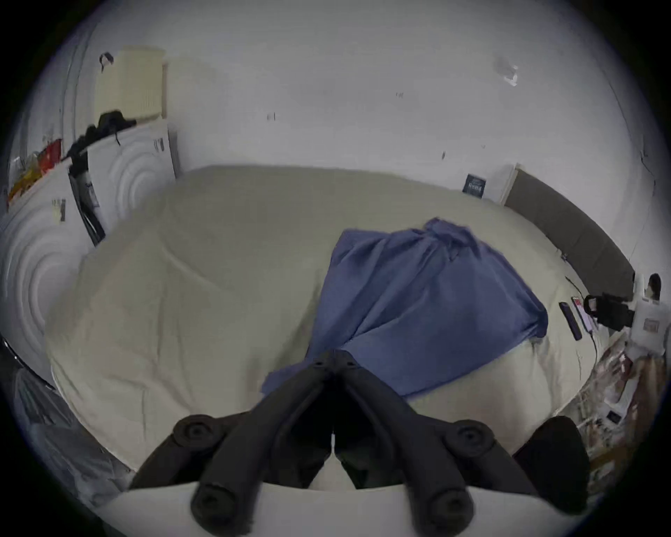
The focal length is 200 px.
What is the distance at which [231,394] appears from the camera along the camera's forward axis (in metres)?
0.18

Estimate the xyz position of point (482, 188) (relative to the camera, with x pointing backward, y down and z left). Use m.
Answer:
(-1.048, -0.560, -1.009)

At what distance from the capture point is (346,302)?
287mm

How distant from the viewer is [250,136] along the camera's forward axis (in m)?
0.86

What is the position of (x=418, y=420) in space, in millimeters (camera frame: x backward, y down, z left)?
(-52, 52, -29)

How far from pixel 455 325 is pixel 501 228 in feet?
2.28

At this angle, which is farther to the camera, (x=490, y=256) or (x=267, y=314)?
(x=490, y=256)

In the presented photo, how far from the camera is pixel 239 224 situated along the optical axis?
431mm

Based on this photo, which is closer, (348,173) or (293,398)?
(293,398)

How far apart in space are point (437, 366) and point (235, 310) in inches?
11.93

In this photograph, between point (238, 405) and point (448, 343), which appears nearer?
point (238, 405)

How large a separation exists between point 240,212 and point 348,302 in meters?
0.39

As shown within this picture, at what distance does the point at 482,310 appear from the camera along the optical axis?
0.988 feet

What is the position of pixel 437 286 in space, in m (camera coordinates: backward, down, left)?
(-0.330, 0.032, -0.184)

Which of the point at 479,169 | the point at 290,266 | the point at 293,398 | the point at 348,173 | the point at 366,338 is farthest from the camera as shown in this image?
the point at 479,169

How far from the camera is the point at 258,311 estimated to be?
27.2 cm

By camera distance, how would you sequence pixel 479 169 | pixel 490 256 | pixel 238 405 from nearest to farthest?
pixel 238 405
pixel 490 256
pixel 479 169

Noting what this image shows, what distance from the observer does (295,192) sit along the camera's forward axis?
608 mm

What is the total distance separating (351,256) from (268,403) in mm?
312

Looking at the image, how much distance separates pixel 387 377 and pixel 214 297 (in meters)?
0.28

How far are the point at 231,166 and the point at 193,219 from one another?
2.040 ft

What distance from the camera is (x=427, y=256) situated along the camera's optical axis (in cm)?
37.5

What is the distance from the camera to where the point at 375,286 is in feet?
1.04
